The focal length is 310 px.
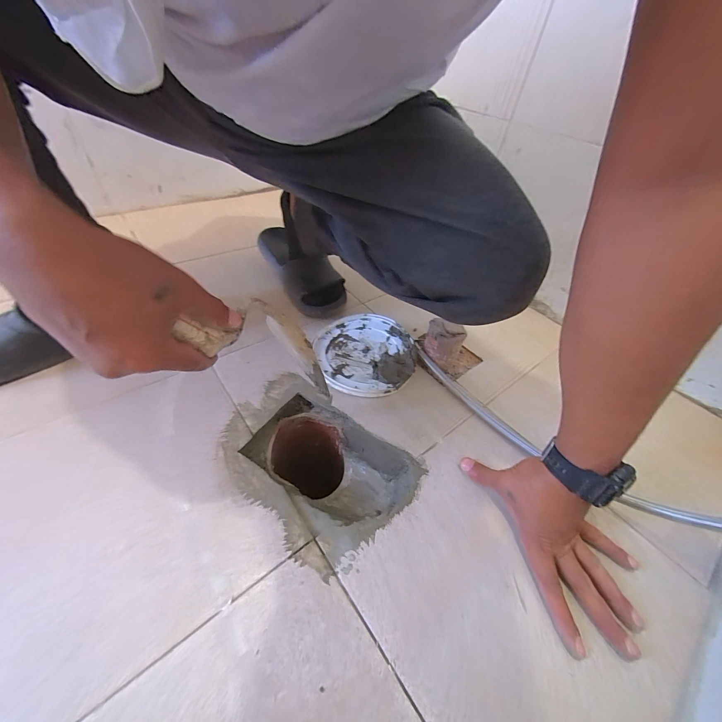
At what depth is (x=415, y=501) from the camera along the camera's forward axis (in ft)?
1.155

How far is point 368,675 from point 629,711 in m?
0.211

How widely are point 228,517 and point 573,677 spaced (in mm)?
339

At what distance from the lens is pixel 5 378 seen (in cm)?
40.4

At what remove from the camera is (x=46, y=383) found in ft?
1.328

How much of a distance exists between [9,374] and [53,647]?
0.341 m

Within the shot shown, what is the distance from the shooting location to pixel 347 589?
289 millimetres

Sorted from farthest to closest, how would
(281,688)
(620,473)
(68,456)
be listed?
(68,456) → (620,473) → (281,688)

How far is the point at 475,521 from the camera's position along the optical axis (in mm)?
341

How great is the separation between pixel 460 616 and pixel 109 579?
31.6 cm

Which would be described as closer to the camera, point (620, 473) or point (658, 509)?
point (620, 473)

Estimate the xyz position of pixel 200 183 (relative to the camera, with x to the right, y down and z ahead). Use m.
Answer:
(-0.442, -0.491, 0.851)

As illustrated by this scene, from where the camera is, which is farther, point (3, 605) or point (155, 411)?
point (155, 411)

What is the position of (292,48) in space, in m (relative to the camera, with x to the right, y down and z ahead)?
(-0.045, -0.206, 0.203)

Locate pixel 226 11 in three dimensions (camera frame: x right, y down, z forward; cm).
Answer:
(-7.9, -20.4, 18.0)

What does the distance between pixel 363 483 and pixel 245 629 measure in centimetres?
20.3

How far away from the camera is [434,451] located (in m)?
0.400

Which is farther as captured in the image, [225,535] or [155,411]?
[155,411]

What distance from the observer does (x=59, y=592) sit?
0.266m

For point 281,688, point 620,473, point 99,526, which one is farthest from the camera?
point 99,526

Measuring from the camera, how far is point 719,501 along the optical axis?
0.395 metres

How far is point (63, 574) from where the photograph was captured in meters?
0.276

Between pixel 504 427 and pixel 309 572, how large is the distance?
0.306 meters
